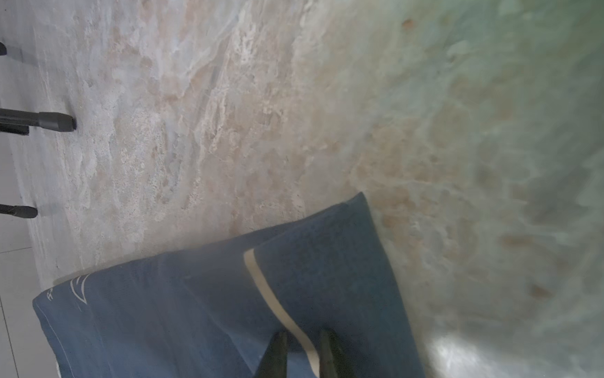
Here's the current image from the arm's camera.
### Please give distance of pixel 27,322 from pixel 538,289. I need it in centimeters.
Approximately 83.0 centimeters.

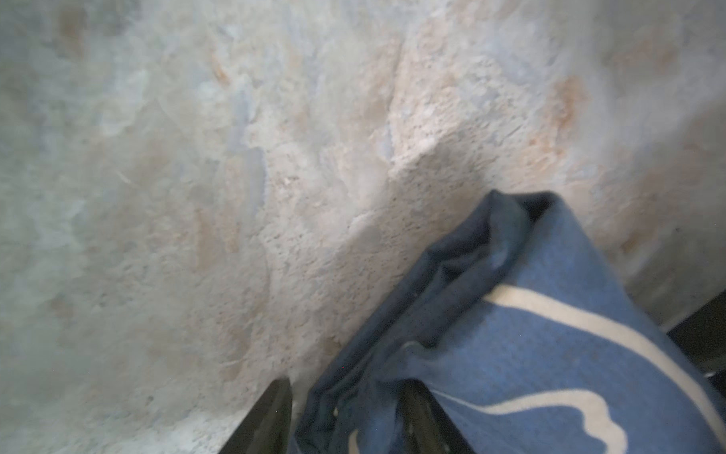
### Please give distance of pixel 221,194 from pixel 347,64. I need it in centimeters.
Approximately 4.7 centimeters.

